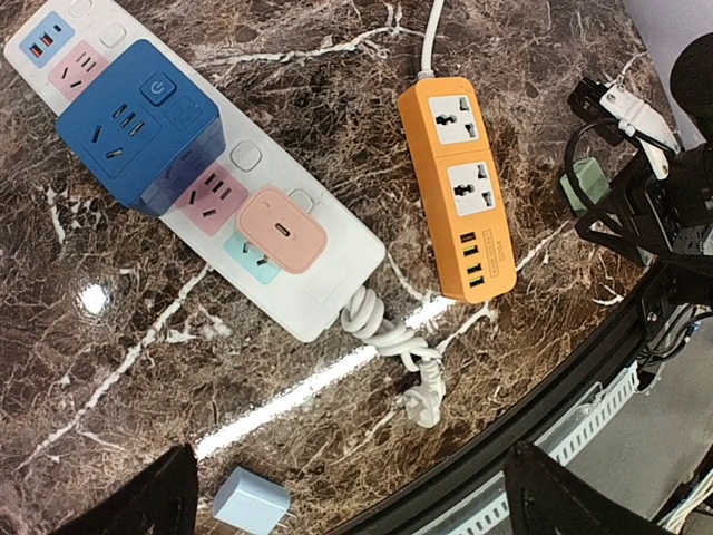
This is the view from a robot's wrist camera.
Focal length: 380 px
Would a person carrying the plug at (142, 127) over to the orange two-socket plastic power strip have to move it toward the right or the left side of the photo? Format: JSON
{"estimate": "right"}
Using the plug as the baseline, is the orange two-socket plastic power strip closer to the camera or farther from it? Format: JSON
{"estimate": "farther"}
